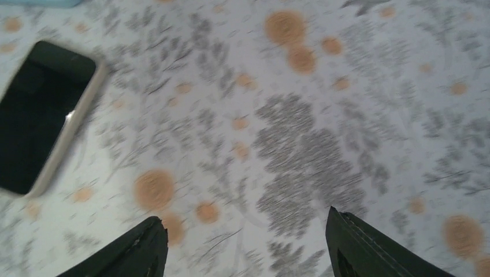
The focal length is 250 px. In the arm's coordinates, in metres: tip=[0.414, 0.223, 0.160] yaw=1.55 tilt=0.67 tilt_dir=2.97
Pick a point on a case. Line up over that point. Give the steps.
Case: pixel (72, 123)
Spot straight below the gripper: (235, 208)
Offset right in the picture ≈ -0.158 m
Offset up in the picture ≈ 0.081 m
Picture right, in the arm's axes = (cos(yaw), sin(yaw)) = (cos(1.55), sin(1.55)) = (0.021, 1.000)
Picture up, in the arm's axes = (-sin(yaw), cos(yaw)) = (-1.000, 0.021)
Move = offset right × picture right + offset up × picture up = -0.158 × (0.021, 1.000) + 0.081 × (-1.000, 0.021) = (-0.084, -0.156) m
Goal = tip + move = (0.414, 0.223) + (-0.084, -0.156) = (0.330, 0.067) m
Distance to move = √((-0.084)² + (-0.156)²) = 0.177 m
Lined up before the move (within 0.02 m)? 0.177 ≥ 0.02, so no
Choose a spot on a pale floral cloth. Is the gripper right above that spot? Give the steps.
Pale floral cloth: pixel (357, 135)
Spot straight below the gripper: (235, 208)
Offset right in the picture ≈ 0.126 m
Offset up in the picture ≈ 0.072 m
Picture right, in the arm's axes = (cos(yaw), sin(yaw)) = (cos(1.55), sin(1.55)) = (0.021, 1.000)
Picture up, in the arm's axes = (-sin(yaw), cos(yaw)) = (-1.000, 0.021)
Move = offset right × picture right + offset up × picture up = 0.126 × (0.021, 1.000) + 0.072 × (-1.000, 0.021) = (-0.069, 0.128) m
Goal = tip + move = (0.414, 0.223) + (-0.069, 0.128) = (0.345, 0.351) m
Distance to move = √((-0.069)² + 0.128²) = 0.145 m
Lined up (within 0.02 m)? 0.145 ≥ 0.02, so no
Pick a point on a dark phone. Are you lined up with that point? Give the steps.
Dark phone: pixel (51, 79)
Spot straight below the gripper: (235, 208)
Offset right in the picture ≈ -0.182 m
Offset up in the picture ≈ 0.125 m
Picture right, in the arm's axes = (cos(yaw), sin(yaw)) = (cos(1.55), sin(1.55)) = (0.021, 1.000)
Picture up, in the arm's axes = (-sin(yaw), cos(yaw)) = (-1.000, 0.021)
Move = offset right × picture right + offset up × picture up = -0.182 × (0.021, 1.000) + 0.125 × (-1.000, 0.021) = (-0.129, -0.179) m
Goal = tip + move = (0.414, 0.223) + (-0.129, -0.179) = (0.285, 0.044) m
Distance to move = √((-0.129)² + (-0.179)²) = 0.221 m
Lined up (within 0.02 m)? 0.221 ≥ 0.02, so no
